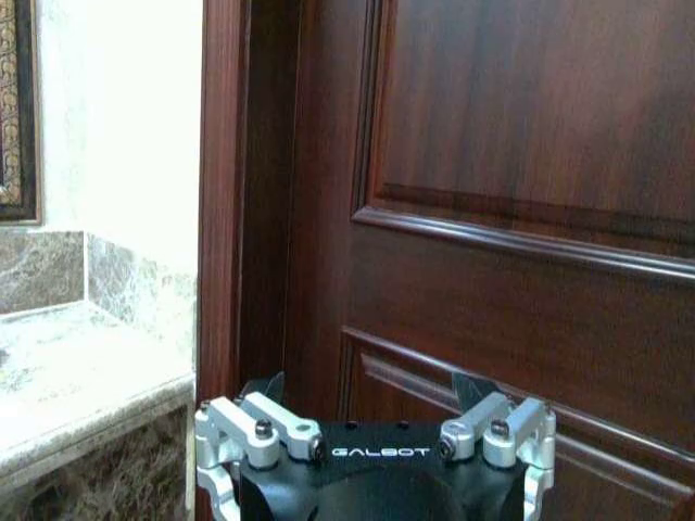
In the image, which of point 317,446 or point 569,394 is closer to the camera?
point 317,446

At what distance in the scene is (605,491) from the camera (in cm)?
37.4

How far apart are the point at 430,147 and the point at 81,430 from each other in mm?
502

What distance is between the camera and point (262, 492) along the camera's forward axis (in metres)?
0.112

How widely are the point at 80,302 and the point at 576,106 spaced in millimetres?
881

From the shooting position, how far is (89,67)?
2.328 feet

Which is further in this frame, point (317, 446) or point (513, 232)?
point (513, 232)

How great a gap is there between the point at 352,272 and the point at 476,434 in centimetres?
39.3

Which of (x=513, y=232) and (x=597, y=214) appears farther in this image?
(x=513, y=232)

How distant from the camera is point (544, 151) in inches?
15.24

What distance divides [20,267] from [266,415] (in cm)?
75.7

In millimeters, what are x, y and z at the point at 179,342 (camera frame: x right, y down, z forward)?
(-276, 92, 563)

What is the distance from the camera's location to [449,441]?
126 millimetres

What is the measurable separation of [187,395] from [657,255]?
0.608 metres

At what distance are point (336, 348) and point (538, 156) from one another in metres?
0.333

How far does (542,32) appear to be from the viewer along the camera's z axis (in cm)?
38.2

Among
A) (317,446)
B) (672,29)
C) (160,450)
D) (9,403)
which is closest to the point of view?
(317,446)

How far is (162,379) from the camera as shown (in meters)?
0.520

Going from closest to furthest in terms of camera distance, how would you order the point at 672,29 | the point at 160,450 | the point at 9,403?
1. the point at 672,29
2. the point at 9,403
3. the point at 160,450

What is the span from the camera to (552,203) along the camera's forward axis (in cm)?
38.6

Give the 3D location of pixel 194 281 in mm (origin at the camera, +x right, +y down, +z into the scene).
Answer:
(-241, 18, 540)

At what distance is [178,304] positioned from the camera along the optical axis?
1.844 ft

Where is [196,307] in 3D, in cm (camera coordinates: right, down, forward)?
(-23.9, 4.8, 54.0)
